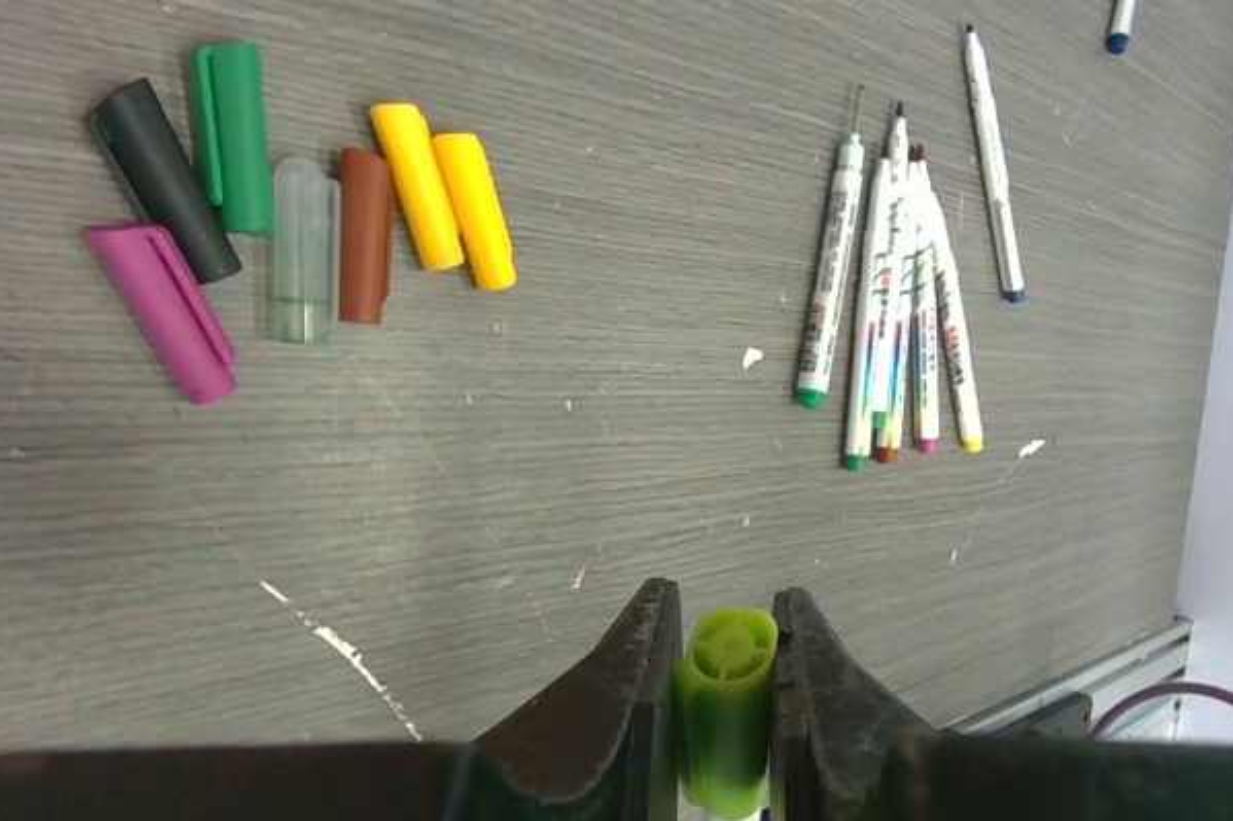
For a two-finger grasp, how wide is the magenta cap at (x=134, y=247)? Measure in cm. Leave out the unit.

1.5

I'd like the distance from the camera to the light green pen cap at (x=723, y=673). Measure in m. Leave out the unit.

0.117

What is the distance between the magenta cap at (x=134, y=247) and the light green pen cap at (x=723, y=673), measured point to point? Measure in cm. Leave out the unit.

16.1

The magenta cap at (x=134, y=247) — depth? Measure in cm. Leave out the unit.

18.5

